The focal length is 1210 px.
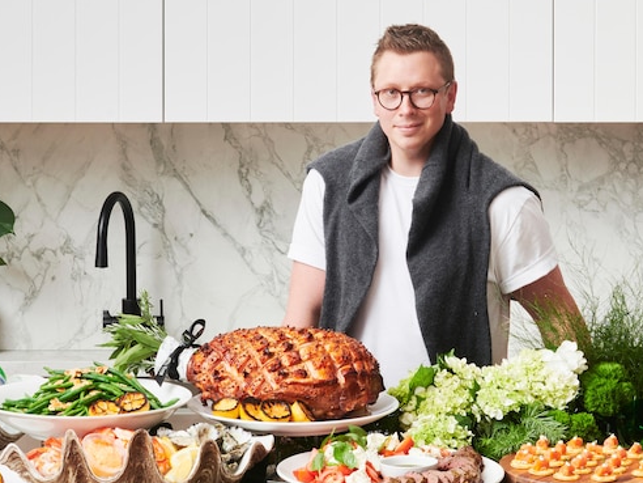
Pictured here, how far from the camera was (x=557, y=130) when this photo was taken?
11.8 feet

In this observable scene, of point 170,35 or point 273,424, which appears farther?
point 170,35

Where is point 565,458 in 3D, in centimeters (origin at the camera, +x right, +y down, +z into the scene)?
(32, 29, 160)

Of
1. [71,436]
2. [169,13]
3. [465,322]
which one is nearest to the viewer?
[71,436]

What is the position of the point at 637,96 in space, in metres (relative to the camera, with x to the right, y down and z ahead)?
(0.83, -0.38, 3.21)

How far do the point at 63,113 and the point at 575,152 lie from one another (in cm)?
150

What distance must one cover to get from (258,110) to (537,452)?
5.74 ft

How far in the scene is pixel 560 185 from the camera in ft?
11.9

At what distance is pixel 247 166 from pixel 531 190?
1201mm

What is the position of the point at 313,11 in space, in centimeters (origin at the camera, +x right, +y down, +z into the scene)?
(-2, -60, 317)

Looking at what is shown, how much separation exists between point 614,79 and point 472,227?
0.89m

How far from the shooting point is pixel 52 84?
3.15 m

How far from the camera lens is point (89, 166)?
356cm

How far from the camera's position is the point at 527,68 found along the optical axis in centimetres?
319

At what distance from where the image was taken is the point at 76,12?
3139 mm

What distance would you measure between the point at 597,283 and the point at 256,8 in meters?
1.33

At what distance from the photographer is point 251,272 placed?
142 inches

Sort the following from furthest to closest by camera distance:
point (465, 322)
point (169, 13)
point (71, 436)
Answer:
1. point (169, 13)
2. point (465, 322)
3. point (71, 436)

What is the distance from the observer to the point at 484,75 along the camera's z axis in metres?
3.19

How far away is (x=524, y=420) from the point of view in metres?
1.72

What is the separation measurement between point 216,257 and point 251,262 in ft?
0.35

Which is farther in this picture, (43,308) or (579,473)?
(43,308)

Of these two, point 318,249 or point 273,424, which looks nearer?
point 273,424
